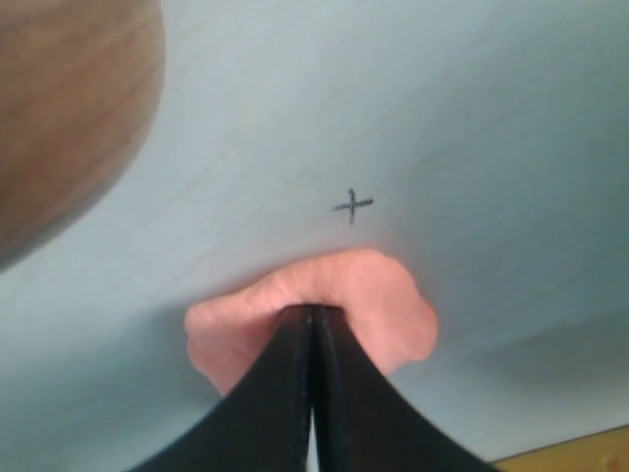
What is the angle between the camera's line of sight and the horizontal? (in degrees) 62 degrees
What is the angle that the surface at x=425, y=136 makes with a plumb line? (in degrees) 90 degrees
